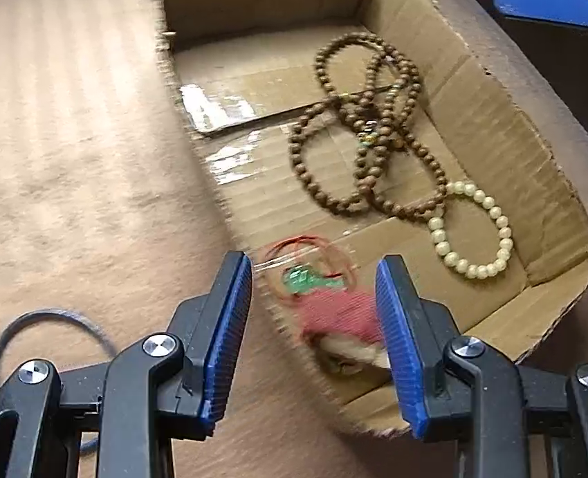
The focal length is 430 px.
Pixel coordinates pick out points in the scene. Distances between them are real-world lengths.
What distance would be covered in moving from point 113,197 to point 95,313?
6.3 cm

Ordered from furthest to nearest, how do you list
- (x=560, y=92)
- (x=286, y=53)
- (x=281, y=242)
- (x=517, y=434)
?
(x=560, y=92), (x=286, y=53), (x=281, y=242), (x=517, y=434)

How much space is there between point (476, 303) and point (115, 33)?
0.968ft

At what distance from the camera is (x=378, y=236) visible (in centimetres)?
23.1

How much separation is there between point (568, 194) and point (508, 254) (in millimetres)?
52

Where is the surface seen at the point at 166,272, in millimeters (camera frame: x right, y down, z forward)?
(-63, 18, 206)

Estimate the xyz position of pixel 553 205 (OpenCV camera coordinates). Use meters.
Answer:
(0.150, -0.014, 0.215)

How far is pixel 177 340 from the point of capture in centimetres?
8.9

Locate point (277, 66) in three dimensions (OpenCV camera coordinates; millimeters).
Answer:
(-12, -111, 259)

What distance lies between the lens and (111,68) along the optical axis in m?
0.243

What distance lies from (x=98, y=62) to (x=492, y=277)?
0.285 meters

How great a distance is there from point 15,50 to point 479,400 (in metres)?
0.322

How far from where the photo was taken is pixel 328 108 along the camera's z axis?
9.99 inches

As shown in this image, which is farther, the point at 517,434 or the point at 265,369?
the point at 265,369

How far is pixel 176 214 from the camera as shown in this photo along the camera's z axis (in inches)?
8.58

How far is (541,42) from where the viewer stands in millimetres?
926

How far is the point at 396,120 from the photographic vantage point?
0.827 ft

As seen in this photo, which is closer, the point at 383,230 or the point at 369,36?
the point at 383,230

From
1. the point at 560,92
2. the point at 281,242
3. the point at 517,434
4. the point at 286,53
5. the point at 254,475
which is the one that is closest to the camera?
the point at 517,434

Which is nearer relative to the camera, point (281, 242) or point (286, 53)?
point (281, 242)

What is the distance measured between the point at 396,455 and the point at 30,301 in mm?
197

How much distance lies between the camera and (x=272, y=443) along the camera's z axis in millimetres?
186

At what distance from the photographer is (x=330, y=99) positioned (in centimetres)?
24.7
